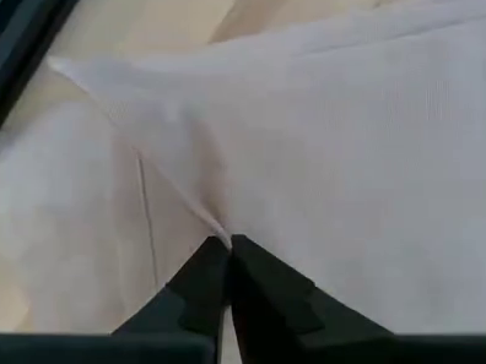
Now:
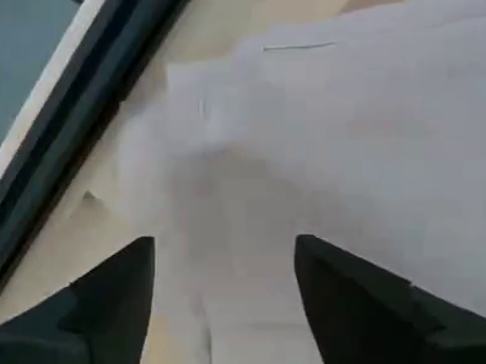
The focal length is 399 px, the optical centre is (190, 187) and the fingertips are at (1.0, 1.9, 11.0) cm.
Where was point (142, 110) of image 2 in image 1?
[29, 128]
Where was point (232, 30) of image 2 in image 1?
[114, 46]
